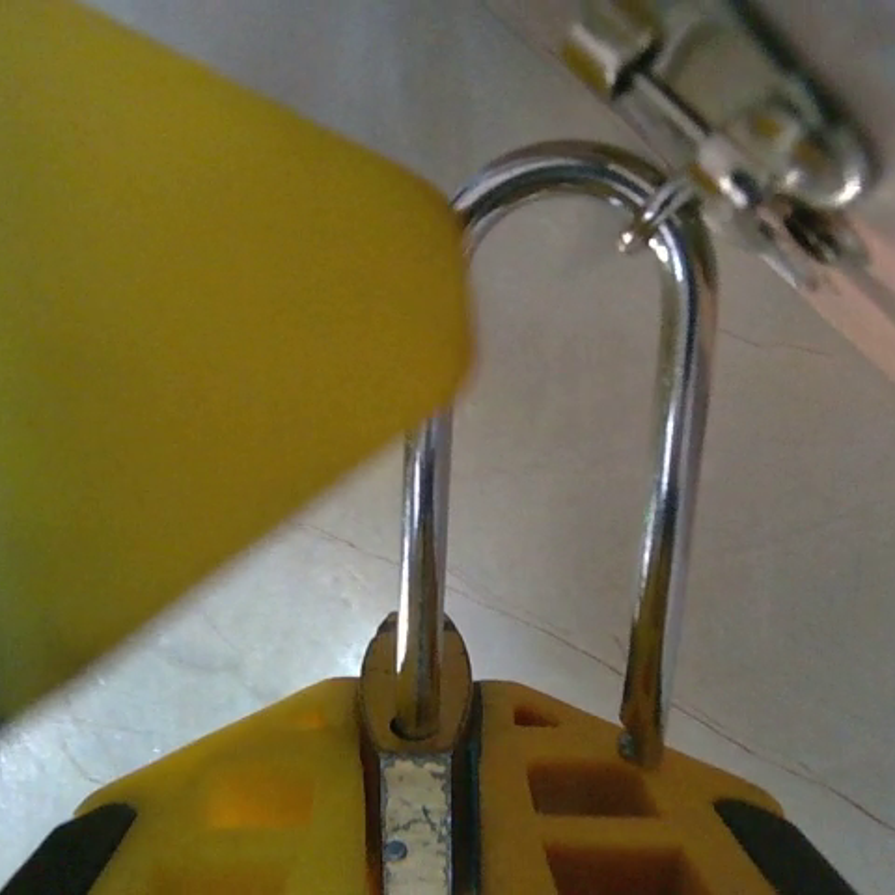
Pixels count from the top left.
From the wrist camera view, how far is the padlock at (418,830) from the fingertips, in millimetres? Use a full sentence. From the end effector fingertips to the padlock at (418,830) it is 20 millimetres.
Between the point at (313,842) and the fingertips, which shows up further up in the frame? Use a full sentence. The fingertips are further up in the frame.
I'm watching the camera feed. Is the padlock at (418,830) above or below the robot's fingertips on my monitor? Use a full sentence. In the shot, the padlock at (418,830) is below the robot's fingertips.
